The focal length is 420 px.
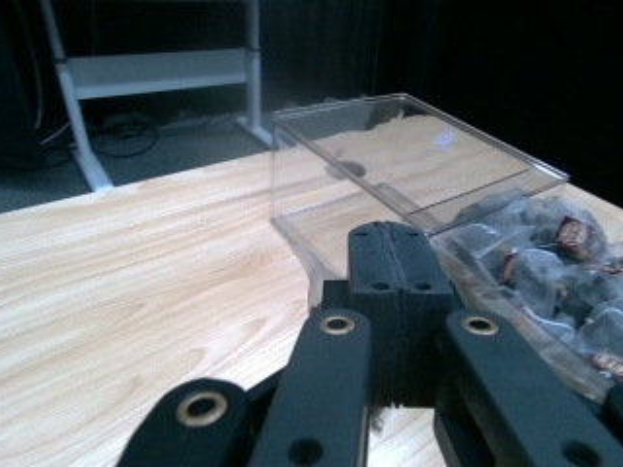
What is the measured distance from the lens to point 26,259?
354 millimetres

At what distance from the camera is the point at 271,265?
37.1cm

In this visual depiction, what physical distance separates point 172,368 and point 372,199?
172mm

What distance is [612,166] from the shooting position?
865 millimetres

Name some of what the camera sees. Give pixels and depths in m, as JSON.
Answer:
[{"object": "box", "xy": [396, 176], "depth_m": 0.466}, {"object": "tea bags", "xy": [573, 283], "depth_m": 0.237}]

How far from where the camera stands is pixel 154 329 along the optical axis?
308 millimetres

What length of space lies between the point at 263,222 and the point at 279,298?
0.103m

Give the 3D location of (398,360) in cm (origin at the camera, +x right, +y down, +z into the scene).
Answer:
(1.7, 2.5, 8.2)

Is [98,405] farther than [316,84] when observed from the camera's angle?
No

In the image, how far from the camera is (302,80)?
2.244 m

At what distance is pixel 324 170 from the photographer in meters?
0.312

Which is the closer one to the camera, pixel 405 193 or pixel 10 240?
pixel 10 240

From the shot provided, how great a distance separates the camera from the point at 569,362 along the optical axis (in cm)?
19.5

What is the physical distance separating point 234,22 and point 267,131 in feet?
1.632

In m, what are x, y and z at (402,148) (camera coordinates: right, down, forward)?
(0.097, -0.091, 0.446)

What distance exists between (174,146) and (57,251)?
1587 mm

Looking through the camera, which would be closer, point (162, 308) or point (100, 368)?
point (100, 368)

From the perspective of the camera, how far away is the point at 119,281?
34.2cm
